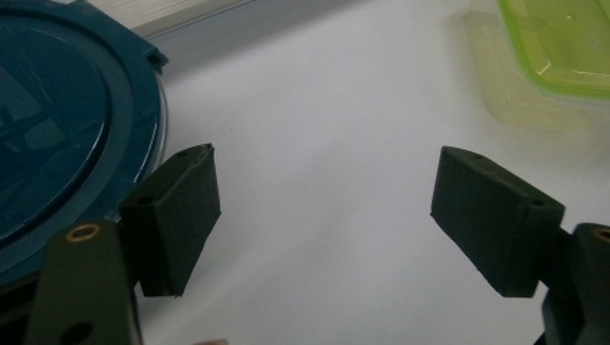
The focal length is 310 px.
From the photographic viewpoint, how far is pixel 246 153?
199 mm

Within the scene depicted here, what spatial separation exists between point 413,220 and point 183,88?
0.18m

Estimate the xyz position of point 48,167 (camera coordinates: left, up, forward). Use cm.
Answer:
(9.5, 0.2, 11.5)

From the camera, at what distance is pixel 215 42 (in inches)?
9.33

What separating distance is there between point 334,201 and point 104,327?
151 millimetres

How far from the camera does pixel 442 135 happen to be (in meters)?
0.22

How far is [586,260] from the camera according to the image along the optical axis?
2.43 inches

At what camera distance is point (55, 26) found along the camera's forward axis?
0.14m

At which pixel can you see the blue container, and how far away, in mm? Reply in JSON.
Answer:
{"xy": [56, 137], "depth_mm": 120}

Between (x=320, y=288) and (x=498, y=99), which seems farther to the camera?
(x=498, y=99)

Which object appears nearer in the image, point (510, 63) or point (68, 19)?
point (68, 19)

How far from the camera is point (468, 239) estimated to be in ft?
0.30

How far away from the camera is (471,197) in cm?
9.0

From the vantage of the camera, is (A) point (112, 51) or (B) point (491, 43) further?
(B) point (491, 43)

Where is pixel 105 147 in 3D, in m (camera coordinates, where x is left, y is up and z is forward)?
(0.078, 0.010, 0.121)

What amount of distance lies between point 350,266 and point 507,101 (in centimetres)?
18.5

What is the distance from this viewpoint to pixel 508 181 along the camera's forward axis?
8.0 centimetres

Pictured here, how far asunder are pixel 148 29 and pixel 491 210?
24.4 cm
